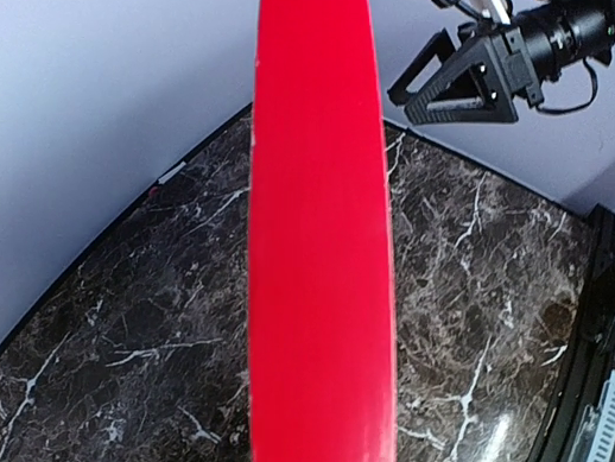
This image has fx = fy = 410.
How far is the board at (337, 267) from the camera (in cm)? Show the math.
Physical size ≈ 2.2 cm
Edge pixels: (248, 267), (392, 267)
Size in pixels = 392 − 248 = 144 px
Depth = focal length × physical size / size in pixels = 410 × 2.2 / 144 = 6.3 cm
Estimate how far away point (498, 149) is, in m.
0.727
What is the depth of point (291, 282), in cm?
6.1
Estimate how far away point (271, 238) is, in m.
0.063
